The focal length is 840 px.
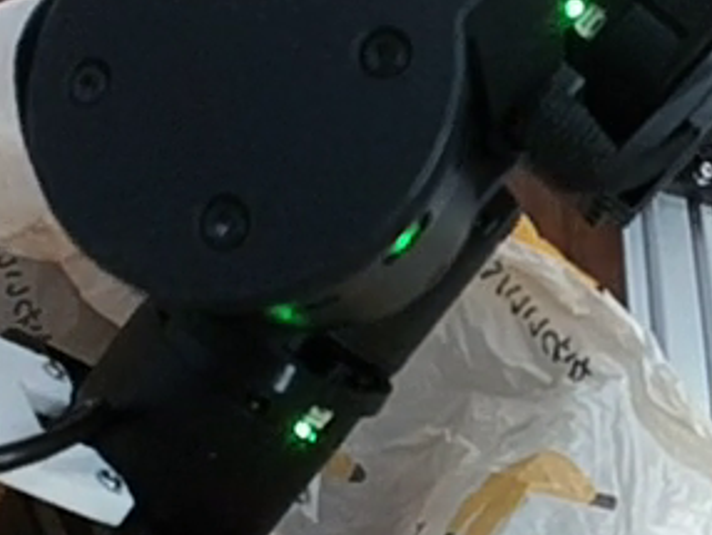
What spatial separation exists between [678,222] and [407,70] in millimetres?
353

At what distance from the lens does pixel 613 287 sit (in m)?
0.375

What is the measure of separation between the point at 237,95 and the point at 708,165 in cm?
37.6

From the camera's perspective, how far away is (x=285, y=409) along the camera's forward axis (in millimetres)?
160

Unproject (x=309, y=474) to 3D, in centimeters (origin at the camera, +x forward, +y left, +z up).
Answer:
(17.1, 1.0, -4.3)

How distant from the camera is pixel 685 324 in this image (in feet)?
1.224

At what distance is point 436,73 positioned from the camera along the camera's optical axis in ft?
0.301

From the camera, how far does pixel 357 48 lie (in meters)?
0.094

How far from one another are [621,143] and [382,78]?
8.5 centimetres

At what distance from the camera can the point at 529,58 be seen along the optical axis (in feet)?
0.401

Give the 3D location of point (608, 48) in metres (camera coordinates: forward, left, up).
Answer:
(0.160, -0.050, 0.045)

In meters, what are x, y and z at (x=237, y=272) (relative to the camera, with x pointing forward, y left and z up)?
(0.095, 0.013, -0.001)

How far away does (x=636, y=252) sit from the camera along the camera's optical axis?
1.276ft

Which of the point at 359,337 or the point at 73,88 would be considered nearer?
the point at 73,88

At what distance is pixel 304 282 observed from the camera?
93 millimetres

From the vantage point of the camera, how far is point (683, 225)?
406 mm

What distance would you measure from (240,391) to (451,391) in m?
0.106

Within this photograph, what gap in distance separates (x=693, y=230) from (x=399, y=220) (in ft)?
1.172

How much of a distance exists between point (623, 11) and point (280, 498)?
4.81 inches
